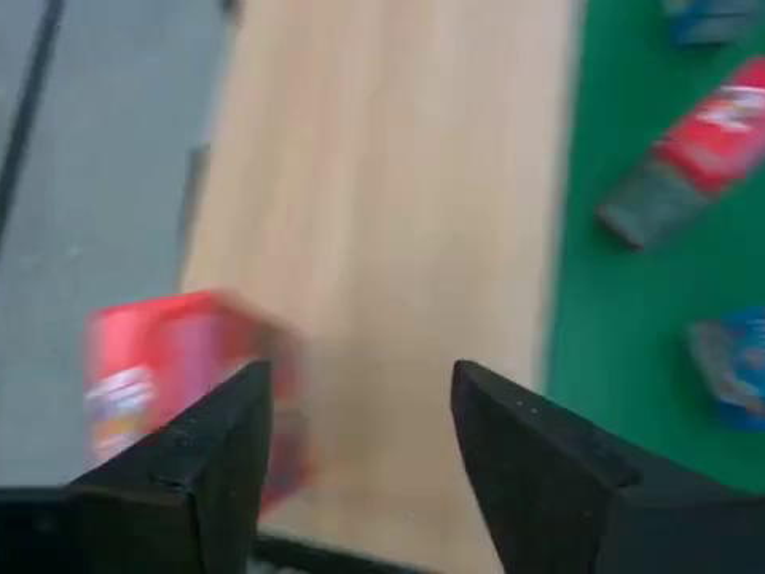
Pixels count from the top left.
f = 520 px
fingertip offset to the red cereal box at (756, 110) (centimeters): right by 21.9; up by 5.3; forward by 18.8
the blue cereal box at (756, 349) left/right of gripper: right
the blue cereal box at (756, 349) ahead of fingertips along the gripper's pointing direction (centimeters): 16.8
